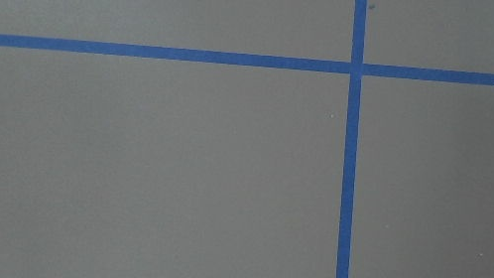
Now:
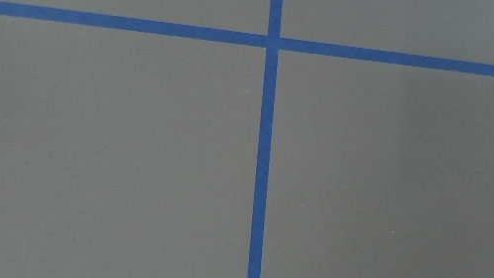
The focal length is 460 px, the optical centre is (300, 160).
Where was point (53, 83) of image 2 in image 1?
[157, 115]
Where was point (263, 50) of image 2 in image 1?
[347, 76]
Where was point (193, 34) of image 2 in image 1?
[282, 64]
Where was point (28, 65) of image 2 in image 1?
[136, 99]
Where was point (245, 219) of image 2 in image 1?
[332, 240]
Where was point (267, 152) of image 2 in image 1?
[352, 175]
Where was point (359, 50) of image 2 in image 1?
[442, 72]
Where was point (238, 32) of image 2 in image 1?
[323, 60]
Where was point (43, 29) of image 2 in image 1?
[149, 66]
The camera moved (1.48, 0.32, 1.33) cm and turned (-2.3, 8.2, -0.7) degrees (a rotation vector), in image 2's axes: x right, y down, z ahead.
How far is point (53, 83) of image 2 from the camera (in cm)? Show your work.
Same point in image 1: (157, 115)
Lens distortion: small
With the camera's turn undone = (157, 115) rotated by (2.3, -8.2, 0.7) degrees = (81, 91)
Parallax in x = 81 - 53 = 28 px
Pixels from centre = 81 - 300 = -219 px
Depth = (focal length * move right - pixels from centre * move ahead) / parallax = (460 * 1.48 - (-219) * 1.33) / 28 = (680.8 - (-291.27)) / 28 = 972.07 / 28 = 34.7 cm
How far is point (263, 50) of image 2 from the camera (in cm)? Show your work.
Same point in image 1: (347, 76)
Lens distortion: small
With the camera's turn undone = (347, 76) rotated by (2.3, -8.2, 0.7) degrees = (282, 57)
Parallax in x = 282 - 263 = 19 px
Pixels from centre = 282 - 300 = -18 px
Depth = (focal length * move right - pixels from centre * move ahead) / parallax = (460 * 1.48 - (-18) * 1.33) / 19 = (680.8 - (-23.94)) / 19 = 704.74 / 19 = 37.1 cm
